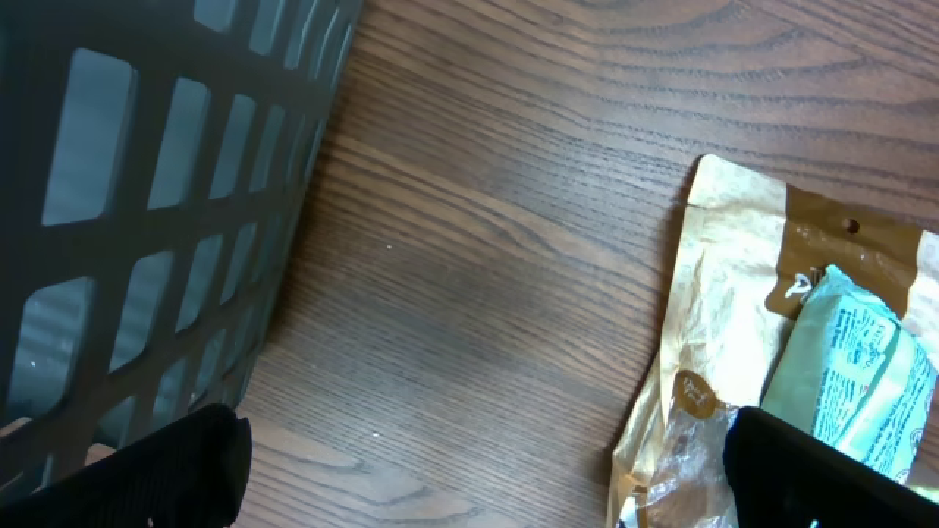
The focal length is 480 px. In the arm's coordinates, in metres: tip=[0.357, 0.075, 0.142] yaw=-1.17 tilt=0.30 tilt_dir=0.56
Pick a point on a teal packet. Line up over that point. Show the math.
Teal packet: pixel (853, 383)
Going straight down, the gripper lands at: (482, 283)
Offset right in the image ≈ 0.153 m
Offset up in the image ≈ -0.028 m
Image right, in the arm's axes = (cos(yaw), sin(yaw)) = (cos(-1.17), sin(-1.17)) = (0.390, -0.921)
Image up, in the arm's axes = (-sin(yaw), cos(yaw)) = (0.921, 0.390)
Move = offset right × image right + offset up × image up = 0.153 × (0.390, -0.921) + (-0.028) × (0.921, 0.390) = (0.034, -0.152) m
New position = tip + move = (0.357, 0.075) + (0.034, -0.152) = (0.391, -0.077) m
Distance to move = √(0.034² + (-0.152)²) = 0.156 m
Lined up before the move (within 0.02 m)? 0.156 ≥ 0.02, so no
